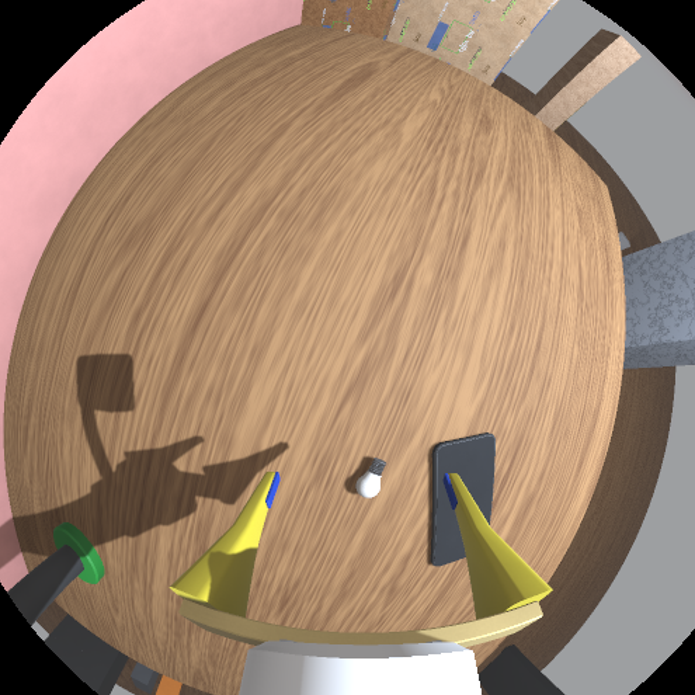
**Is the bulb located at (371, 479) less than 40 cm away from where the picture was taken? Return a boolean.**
true

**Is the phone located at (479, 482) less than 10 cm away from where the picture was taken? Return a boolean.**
false

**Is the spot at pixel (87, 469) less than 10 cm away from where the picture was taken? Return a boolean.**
false

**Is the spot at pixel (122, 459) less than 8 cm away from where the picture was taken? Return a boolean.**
false

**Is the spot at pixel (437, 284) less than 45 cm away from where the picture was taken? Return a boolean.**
true

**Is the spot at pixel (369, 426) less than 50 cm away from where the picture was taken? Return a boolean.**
true

